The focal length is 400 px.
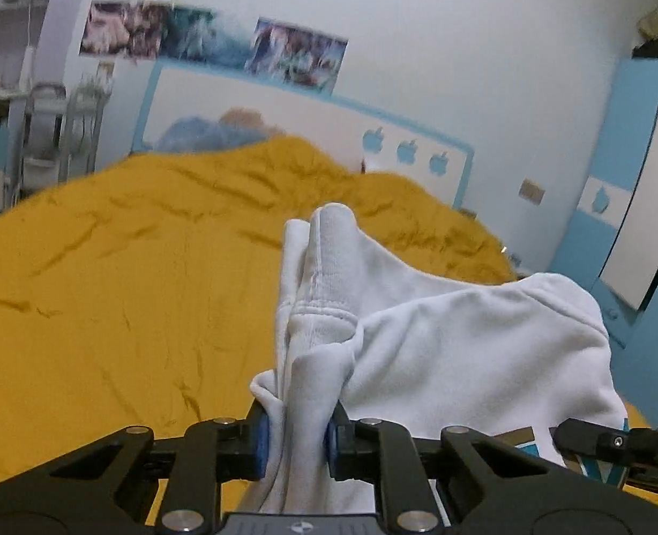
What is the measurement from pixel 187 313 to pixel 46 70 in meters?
1.722

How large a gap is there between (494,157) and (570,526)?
210.2 centimetres

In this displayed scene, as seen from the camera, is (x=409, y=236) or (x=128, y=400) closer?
(x=128, y=400)

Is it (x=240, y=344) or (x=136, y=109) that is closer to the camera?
(x=240, y=344)

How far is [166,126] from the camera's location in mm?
1650

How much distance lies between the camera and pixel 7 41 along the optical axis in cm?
126.3

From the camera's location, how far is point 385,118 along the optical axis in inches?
69.22

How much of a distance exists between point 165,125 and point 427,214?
121.8 cm

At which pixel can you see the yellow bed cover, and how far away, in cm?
[58,327], 40.6 cm

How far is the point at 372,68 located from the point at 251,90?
1.853 ft

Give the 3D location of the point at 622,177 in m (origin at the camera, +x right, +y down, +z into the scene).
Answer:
(1.546, -0.516, 1.638)

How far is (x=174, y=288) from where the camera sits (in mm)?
602

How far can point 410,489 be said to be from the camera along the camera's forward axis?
0.224 feet

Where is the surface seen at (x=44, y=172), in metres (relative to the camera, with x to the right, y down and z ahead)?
(-1.148, -0.427, 1.301)

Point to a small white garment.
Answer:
[460, 348]

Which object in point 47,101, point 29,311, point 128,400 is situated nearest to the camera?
point 128,400

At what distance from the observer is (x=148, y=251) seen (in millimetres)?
698

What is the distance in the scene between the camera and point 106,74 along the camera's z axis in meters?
1.562

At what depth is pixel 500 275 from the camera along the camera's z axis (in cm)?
139.2
